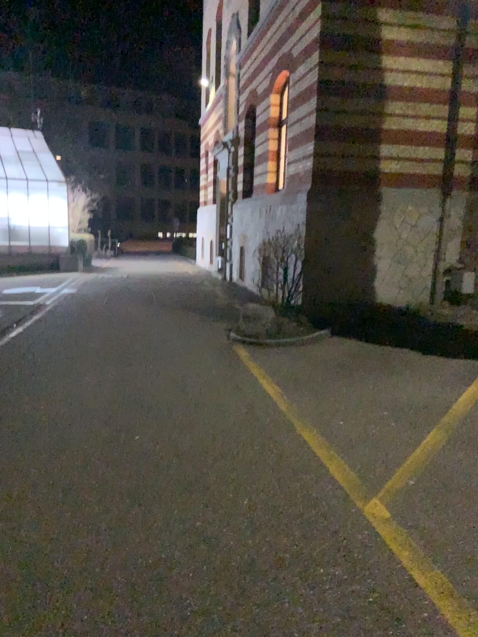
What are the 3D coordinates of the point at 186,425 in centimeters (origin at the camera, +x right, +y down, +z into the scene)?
(-42, 93, 433)

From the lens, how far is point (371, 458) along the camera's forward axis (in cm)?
368

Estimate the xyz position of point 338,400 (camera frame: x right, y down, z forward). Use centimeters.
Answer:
(93, 82, 487)

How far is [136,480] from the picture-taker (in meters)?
3.37

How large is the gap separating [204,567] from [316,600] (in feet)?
1.78

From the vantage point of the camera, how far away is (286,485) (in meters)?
3.29

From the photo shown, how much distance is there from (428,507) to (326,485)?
60 cm

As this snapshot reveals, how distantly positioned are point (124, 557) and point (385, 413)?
2.70 metres

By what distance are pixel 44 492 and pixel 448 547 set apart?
230cm

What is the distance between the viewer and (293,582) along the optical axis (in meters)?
2.37

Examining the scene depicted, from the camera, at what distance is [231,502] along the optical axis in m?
3.08

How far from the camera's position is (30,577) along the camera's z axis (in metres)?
2.42

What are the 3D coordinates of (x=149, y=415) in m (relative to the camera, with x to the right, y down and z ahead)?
(-0.76, 0.90, 4.55)

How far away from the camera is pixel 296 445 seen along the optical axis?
3885mm

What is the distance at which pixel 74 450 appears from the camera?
3836 millimetres

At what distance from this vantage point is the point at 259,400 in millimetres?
4965
